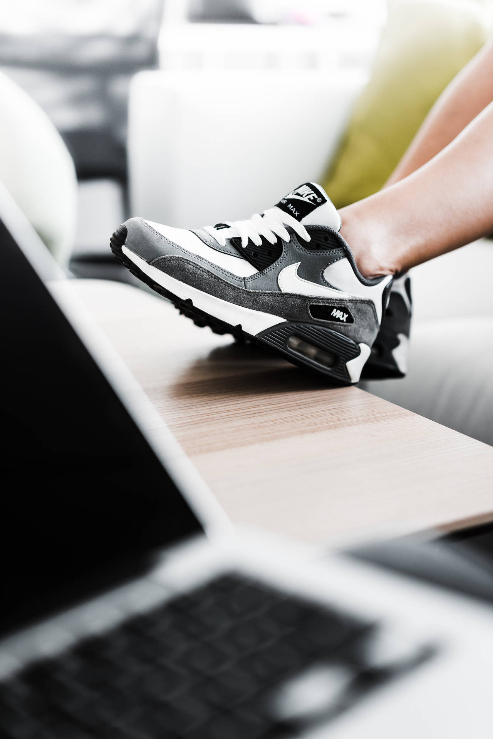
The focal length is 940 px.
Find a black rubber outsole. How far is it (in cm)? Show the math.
Location: (267, 335)
Endpoints: (112, 251), (345, 366)
Size in the image = sqrt((345 - 112)^2 + (366 - 251)^2) = 260 px
Physical size ≈ 26.2 cm
Distance = focal length * physical size / size in the image = 940 * 26.2 / 260 = 94.7 cm
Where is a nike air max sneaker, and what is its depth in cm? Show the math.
Location: (268, 280)
Endpoints: (115, 231), (381, 315)
Size in the image = sqrt((381 - 115)^2 + (315 - 231)^2) = 279 px
Physical size ≈ 28.2 cm
Distance = focal length * physical size / size in the image = 940 * 28.2 / 279 = 95.0 cm
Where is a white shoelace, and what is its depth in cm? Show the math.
Location: (259, 228)
Endpoints: (204, 230), (303, 225)
Size in the image = sqrt((303 - 204)^2 + (230 - 225)^2) = 99 px
Physical size ≈ 10.1 cm
Distance = focal length * physical size / size in the image = 940 * 10.1 / 99 = 95.9 cm
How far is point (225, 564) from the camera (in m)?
0.612
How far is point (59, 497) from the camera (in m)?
0.586
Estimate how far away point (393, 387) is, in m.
1.161
